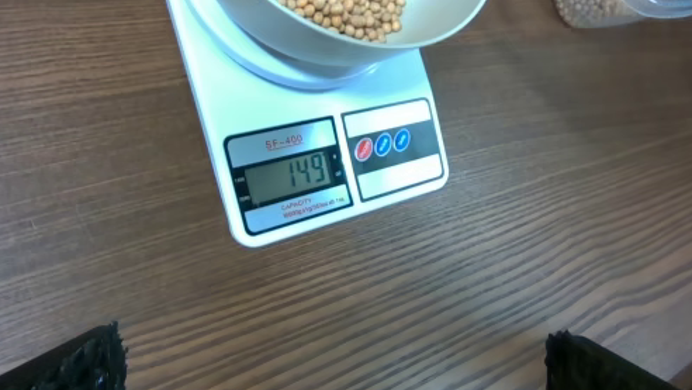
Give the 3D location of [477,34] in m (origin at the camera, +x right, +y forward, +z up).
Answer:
(0.105, 0.362, 0.128)

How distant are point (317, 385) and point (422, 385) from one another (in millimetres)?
74

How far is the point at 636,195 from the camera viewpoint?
1.374ft

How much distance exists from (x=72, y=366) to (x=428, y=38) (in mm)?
197

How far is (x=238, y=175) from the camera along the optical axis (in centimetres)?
24.5

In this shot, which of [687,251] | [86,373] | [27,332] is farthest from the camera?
[687,251]

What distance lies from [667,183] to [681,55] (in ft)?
0.508

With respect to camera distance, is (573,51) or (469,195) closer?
(469,195)

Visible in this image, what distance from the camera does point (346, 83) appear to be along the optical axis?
0.902ft

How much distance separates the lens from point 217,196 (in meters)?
0.259

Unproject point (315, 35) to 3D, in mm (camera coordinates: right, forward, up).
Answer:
(-13, 190, 66)

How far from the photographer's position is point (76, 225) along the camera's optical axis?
0.228 meters

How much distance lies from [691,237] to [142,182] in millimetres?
497

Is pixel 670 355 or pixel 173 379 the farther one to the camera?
pixel 670 355

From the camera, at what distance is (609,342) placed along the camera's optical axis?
377 millimetres

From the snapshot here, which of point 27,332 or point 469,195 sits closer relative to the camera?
point 27,332

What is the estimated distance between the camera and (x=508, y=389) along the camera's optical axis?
1.070 feet

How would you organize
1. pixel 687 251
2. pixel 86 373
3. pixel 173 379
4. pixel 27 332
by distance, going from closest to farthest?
pixel 86 373 → pixel 27 332 → pixel 173 379 → pixel 687 251

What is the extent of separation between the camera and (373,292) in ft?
0.956

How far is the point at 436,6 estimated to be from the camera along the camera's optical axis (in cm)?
25.5

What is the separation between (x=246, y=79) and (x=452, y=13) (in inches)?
4.51

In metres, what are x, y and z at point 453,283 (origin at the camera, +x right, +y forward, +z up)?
(0.075, 0.318, -0.062)

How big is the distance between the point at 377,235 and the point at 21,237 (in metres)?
0.194
